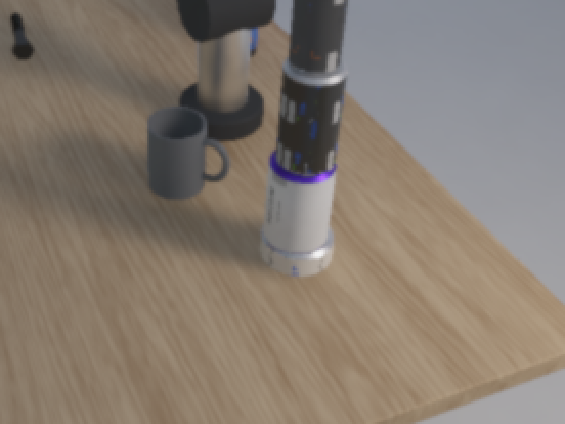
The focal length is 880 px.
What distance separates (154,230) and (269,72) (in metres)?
0.410

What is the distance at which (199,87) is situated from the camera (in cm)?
122.2

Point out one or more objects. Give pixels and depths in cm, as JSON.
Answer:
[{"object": "can", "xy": [297, 207], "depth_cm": 97.1}, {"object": "mug", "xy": [181, 158], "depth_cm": 108.8}]

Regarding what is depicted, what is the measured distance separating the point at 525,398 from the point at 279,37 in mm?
885

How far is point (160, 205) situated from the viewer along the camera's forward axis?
44.06 inches

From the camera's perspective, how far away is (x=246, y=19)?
1.134 m

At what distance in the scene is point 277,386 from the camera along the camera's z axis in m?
0.923

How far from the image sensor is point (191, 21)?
3.753 feet

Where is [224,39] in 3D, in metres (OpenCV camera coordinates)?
(-0.077, -0.228, 1.152)

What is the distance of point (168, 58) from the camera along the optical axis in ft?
4.585

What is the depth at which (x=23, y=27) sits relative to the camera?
140.4cm

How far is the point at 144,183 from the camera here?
1151mm

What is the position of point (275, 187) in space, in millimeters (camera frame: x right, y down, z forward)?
(-8, -27, 970)
